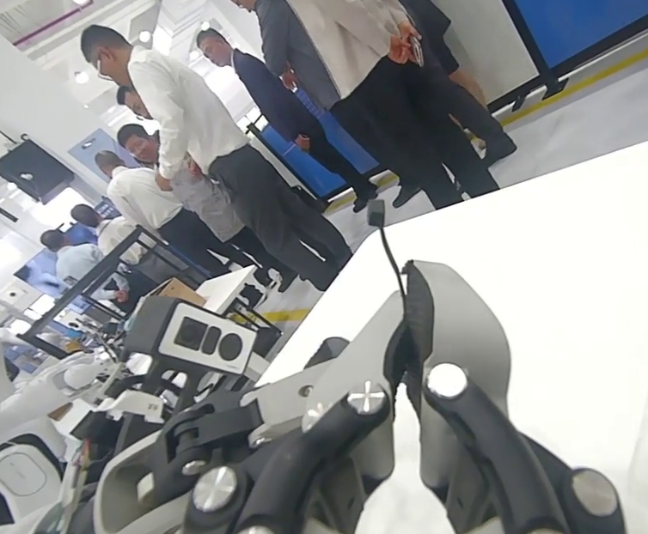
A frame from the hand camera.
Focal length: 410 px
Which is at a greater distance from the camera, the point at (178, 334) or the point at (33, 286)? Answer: point at (33, 286)
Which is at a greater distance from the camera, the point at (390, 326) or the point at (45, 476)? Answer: point at (45, 476)
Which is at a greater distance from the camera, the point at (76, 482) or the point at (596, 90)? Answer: point at (596, 90)
